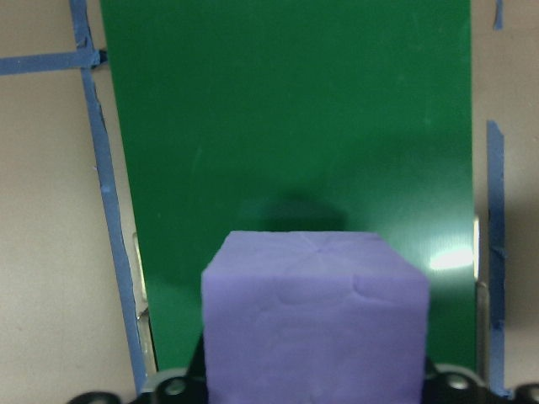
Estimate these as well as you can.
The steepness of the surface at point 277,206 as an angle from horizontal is 1°.
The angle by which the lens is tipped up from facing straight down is 10°.
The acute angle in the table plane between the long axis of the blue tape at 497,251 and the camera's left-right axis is 84°.
